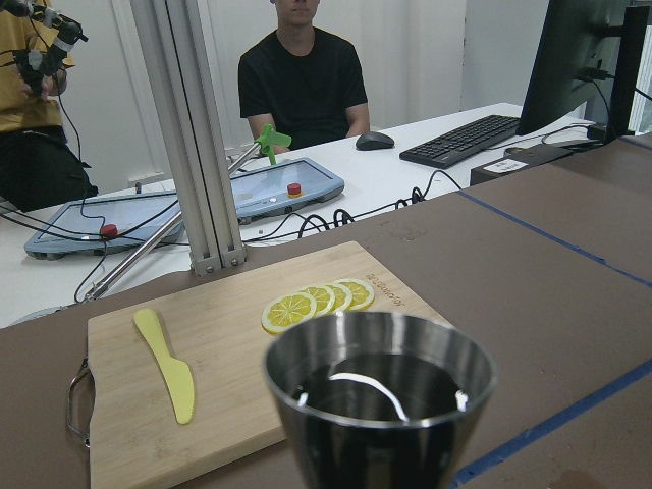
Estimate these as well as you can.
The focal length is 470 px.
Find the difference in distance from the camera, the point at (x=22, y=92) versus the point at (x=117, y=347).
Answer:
Roughly 86.4 centimeters
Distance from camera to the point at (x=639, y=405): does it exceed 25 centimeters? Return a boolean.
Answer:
True
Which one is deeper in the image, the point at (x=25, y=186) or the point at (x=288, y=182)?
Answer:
The point at (x=25, y=186)
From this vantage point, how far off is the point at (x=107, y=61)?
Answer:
Roughly 211.4 centimeters
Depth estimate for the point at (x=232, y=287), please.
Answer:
Roughly 54.5 centimeters
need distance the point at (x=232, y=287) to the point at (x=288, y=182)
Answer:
Roughly 55.6 centimeters
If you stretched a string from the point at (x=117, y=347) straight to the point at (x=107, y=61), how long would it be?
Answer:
Roughly 204.4 centimeters
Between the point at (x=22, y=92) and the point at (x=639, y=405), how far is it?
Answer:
Roughly 156.6 centimeters
